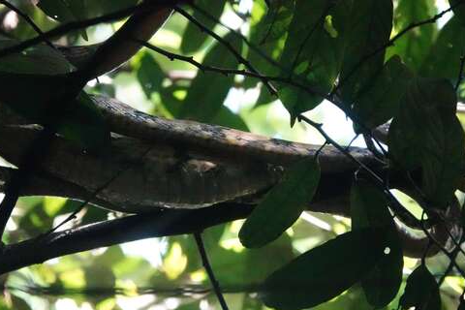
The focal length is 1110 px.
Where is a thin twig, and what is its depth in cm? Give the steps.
Position in the image: (388, 45)
Opposite edges: (329, 92), (459, 2)
Apparent span = √((459 − 329)² + (92 − 2)²) = 158 px
True span ≈ 12.4 cm
Distance from the camera = focal length × true span / apparent span = 1110 × 12.4 / 158 = 87.1 cm
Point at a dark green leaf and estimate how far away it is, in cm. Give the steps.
Position in the image: (430, 138)
Opposite edges: (420, 78), (442, 205)
Apparent span = √((442 − 420)² + (205 − 78)²) = 129 px
True span ≈ 9.5 cm
Distance from the camera = focal length × true span / apparent span = 1110 × 9.5 / 129 = 81.7 cm
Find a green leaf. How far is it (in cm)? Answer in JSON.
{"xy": [39, 91], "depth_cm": 79.3}
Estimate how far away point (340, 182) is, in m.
0.99
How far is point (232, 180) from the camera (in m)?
1.03
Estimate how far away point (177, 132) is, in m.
1.04
